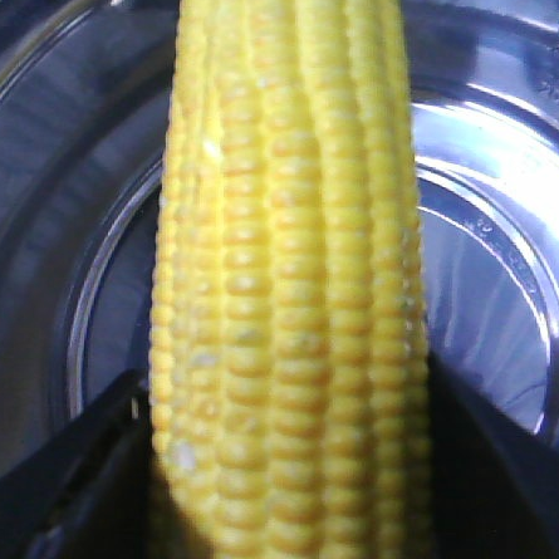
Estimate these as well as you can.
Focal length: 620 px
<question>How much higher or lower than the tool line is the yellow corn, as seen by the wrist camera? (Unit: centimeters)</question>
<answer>up: 4.0 cm</answer>
